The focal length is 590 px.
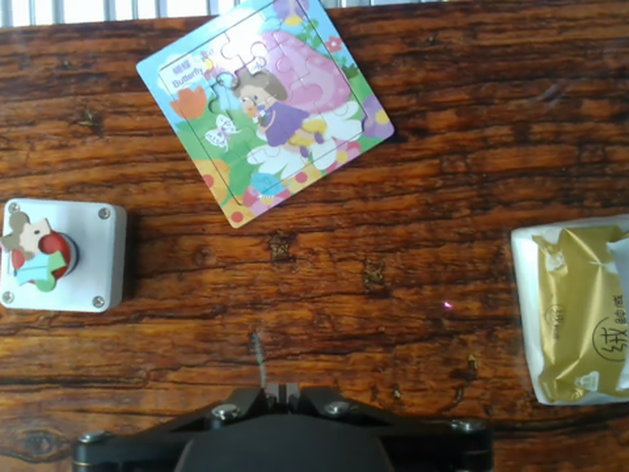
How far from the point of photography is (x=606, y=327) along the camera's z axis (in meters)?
0.404

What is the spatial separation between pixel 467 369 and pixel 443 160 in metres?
0.163

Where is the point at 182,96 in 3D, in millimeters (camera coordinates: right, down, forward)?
(-102, -108, 453)

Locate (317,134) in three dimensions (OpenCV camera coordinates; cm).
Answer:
(0.3, -7.9, 45.9)

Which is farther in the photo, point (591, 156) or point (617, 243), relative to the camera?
point (591, 156)

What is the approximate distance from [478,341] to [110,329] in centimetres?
28.5

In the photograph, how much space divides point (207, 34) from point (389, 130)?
160mm

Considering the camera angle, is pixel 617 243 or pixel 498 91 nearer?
pixel 617 243

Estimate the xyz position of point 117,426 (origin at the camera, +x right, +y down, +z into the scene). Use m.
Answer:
(-0.150, 0.145, 0.449)

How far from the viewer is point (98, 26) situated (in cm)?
45.4

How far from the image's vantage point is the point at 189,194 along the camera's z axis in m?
0.456

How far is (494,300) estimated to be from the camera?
18.47 inches

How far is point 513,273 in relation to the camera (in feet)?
1.544

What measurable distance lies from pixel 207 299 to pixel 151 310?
4.4 cm

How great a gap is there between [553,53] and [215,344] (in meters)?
0.350

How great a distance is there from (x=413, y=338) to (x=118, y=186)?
0.257 metres

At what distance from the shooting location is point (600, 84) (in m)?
0.478

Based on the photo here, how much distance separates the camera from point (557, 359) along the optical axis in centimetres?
43.4

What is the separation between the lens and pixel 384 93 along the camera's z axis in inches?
18.38

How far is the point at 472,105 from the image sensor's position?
1.545 ft
